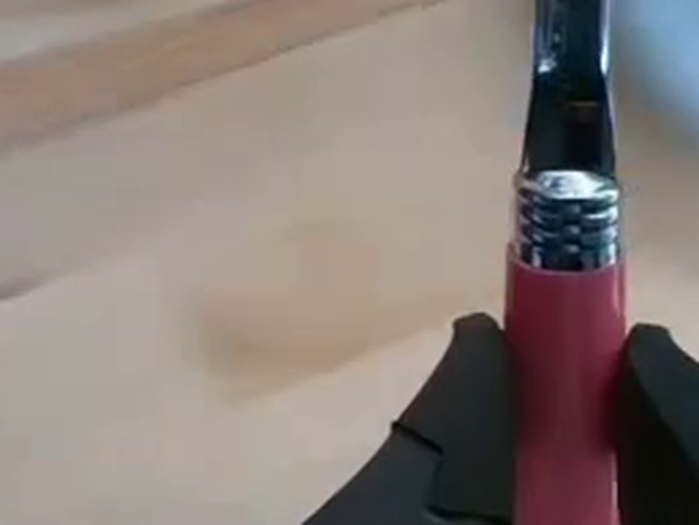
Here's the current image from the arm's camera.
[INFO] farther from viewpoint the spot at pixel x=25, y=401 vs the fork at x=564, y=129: spot at pixel x=25, y=401
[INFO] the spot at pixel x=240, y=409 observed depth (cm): 22.2
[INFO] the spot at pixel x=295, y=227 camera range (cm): 20.4
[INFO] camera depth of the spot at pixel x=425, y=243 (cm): 21.3
